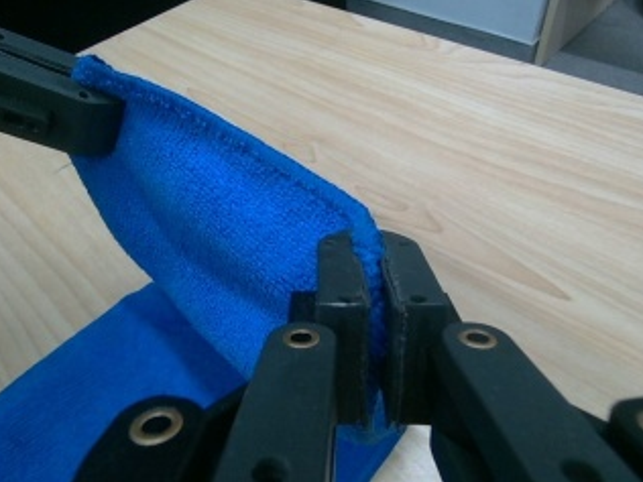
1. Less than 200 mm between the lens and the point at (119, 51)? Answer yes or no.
no
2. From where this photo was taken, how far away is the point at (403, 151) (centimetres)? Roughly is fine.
29 cm
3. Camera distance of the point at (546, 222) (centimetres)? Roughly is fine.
24 cm
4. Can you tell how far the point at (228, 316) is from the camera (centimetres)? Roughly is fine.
13 cm
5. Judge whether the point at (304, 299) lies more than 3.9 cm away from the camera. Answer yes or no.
yes
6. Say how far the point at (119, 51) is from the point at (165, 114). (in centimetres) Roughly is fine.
38 cm
